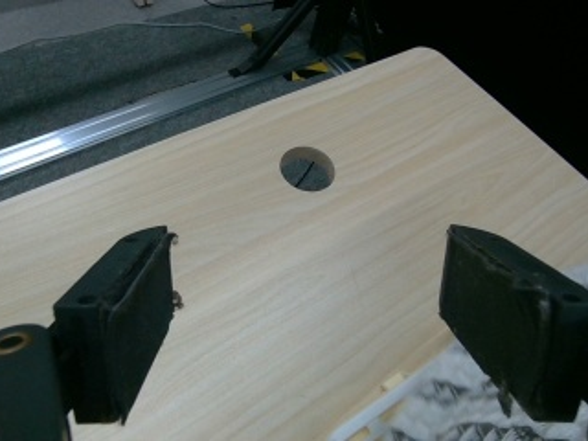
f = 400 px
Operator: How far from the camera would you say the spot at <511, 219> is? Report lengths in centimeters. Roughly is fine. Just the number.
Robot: 37
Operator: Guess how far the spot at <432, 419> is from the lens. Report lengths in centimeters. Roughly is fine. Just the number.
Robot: 26
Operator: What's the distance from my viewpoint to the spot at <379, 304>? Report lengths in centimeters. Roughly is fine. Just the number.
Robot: 30
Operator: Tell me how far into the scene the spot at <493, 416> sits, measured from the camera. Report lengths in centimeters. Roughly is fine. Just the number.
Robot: 26
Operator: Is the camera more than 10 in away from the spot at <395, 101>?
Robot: yes
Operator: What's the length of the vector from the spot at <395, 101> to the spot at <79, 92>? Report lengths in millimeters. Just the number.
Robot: 1081
